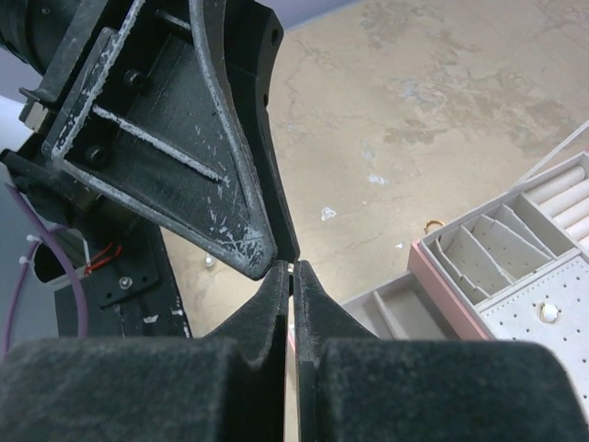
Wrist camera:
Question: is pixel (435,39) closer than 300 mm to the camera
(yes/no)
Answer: No.

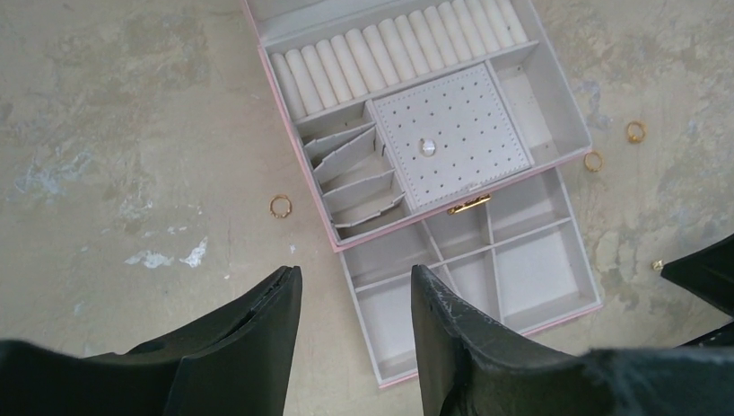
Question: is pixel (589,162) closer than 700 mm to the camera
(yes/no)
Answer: Yes.

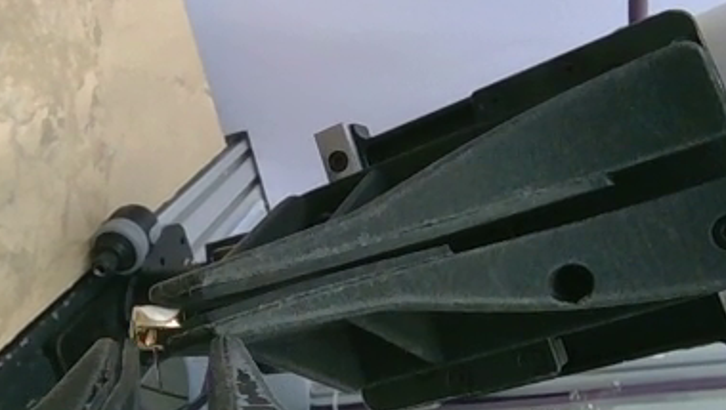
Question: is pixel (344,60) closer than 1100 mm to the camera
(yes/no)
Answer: Yes.

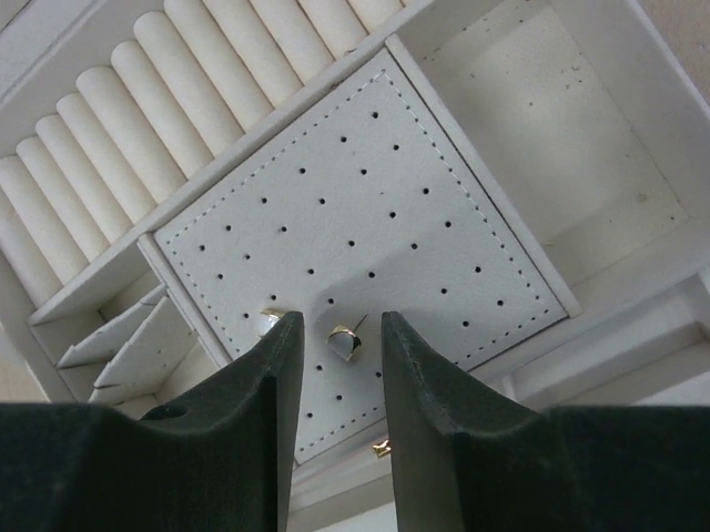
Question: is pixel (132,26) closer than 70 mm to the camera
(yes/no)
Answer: No.

